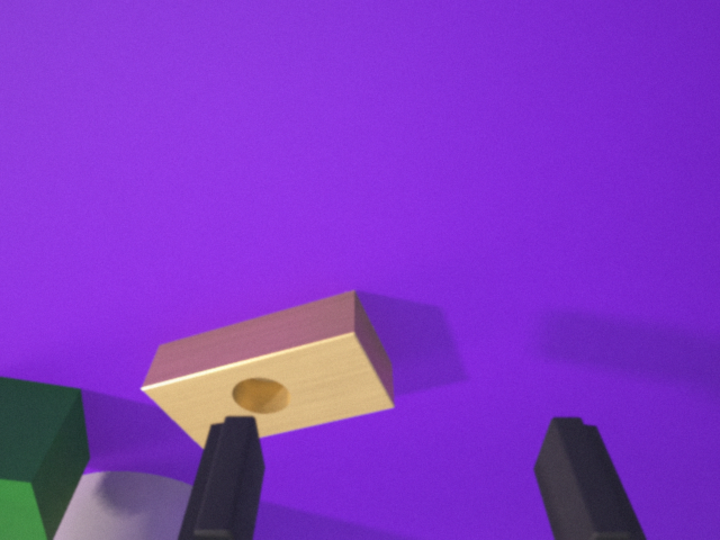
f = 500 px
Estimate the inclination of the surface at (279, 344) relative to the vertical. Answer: 0°
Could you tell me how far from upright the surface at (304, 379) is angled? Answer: 90°
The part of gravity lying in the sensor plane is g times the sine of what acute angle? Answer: 39°
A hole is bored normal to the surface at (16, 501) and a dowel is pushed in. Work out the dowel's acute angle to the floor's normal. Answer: 0°
